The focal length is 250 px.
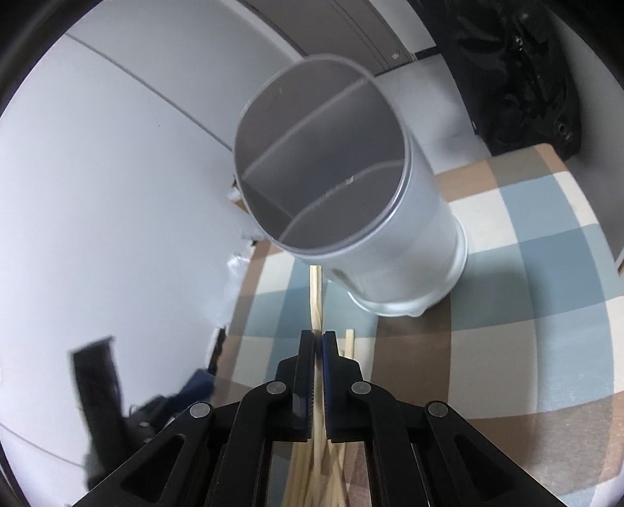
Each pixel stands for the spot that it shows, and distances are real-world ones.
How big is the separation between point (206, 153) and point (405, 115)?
1.062 meters

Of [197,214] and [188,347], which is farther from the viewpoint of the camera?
[197,214]

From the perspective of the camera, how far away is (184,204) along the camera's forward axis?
1.012 meters

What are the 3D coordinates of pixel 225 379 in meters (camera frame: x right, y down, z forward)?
(-0.119, 0.168, 0.291)

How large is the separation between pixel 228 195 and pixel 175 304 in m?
0.548

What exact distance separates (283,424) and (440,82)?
1720 millimetres

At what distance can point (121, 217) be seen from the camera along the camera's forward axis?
2.578 feet

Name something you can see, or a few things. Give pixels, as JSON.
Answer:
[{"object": "wooden chopstick", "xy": [315, 296]}, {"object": "black backpack", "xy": [517, 67]}]

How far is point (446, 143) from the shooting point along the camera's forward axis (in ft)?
2.727

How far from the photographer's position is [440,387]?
5.42 inches

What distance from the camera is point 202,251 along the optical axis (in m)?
1.053

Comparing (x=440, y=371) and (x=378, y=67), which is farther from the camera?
(x=378, y=67)

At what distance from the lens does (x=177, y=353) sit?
2.907ft

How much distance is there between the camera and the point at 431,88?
1126mm

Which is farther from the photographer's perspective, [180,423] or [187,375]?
[187,375]

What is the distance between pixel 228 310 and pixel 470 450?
3.232ft

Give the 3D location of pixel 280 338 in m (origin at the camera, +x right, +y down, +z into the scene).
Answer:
(-0.037, 0.097, 0.269)

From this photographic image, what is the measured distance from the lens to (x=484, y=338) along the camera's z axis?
135 millimetres
